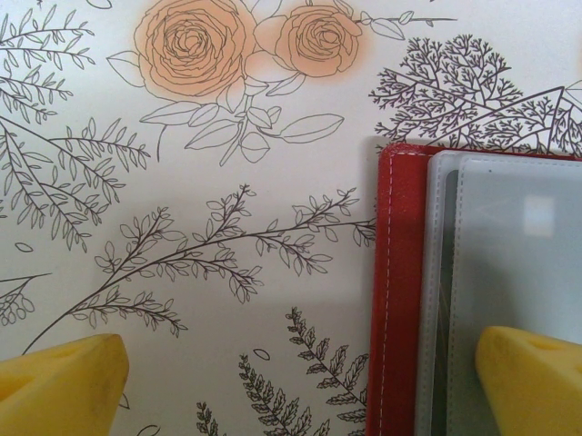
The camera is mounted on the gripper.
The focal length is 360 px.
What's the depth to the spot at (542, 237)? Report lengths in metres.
Approximately 0.102 metres.

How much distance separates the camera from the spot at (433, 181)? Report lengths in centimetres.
Approximately 10.5 centimetres.

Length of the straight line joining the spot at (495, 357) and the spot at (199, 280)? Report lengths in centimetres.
Just about 8.2 centimetres.

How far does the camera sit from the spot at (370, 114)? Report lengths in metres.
Looks like 0.112 metres.

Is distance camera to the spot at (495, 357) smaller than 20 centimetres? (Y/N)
Y

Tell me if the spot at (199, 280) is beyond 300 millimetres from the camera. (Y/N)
N

